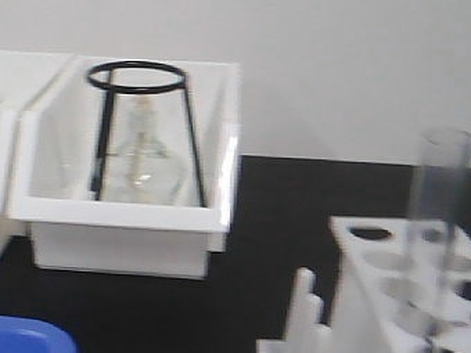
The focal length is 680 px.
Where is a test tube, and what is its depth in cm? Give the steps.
Pixel: (446, 148)
Edge pixels: (414, 334), (448, 129)
Span in pixels = √((448 - 414)² + (334 - 129)²) = 208 px
Real span ≈ 8.8 cm
Distance from the camera = focal length × real span / span in pixels = 680 × 8.8 / 208 = 28.8 cm
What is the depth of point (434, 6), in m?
0.66
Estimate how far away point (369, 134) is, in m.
0.72
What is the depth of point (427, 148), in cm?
28.7
